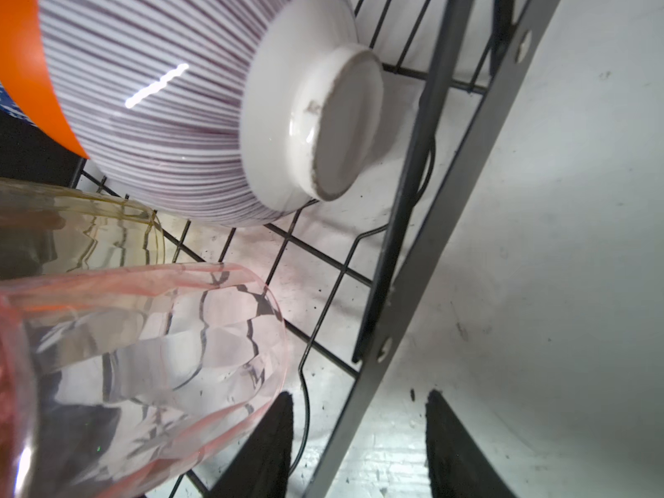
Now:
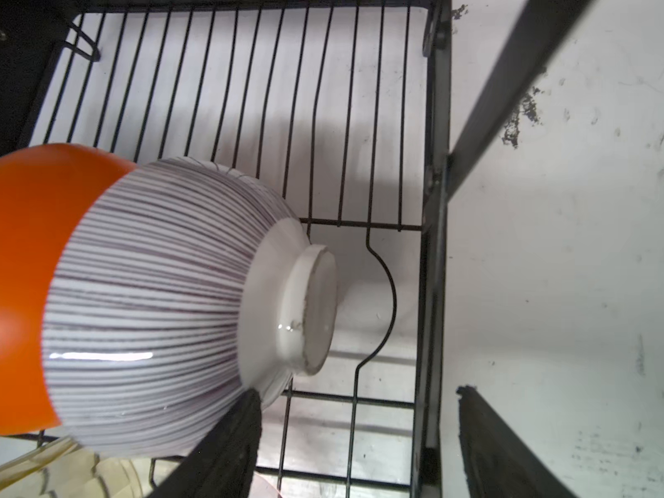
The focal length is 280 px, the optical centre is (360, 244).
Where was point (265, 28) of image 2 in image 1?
out of view
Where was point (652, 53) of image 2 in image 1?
out of view
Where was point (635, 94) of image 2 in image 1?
out of view
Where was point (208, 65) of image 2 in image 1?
out of view
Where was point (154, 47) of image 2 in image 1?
out of view
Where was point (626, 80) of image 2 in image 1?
out of view
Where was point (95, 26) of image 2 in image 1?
out of view
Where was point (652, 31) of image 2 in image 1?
out of view
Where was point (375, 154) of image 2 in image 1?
out of view
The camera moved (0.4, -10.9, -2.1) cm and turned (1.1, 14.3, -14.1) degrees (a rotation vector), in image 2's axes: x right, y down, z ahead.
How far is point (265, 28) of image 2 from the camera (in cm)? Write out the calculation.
Match in image 1: out of view, so can't triangulate
Depth ≈ 20.9 cm
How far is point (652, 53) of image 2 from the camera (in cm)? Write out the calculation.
Match in image 1: out of view, so can't triangulate
Depth ≈ 19.6 cm
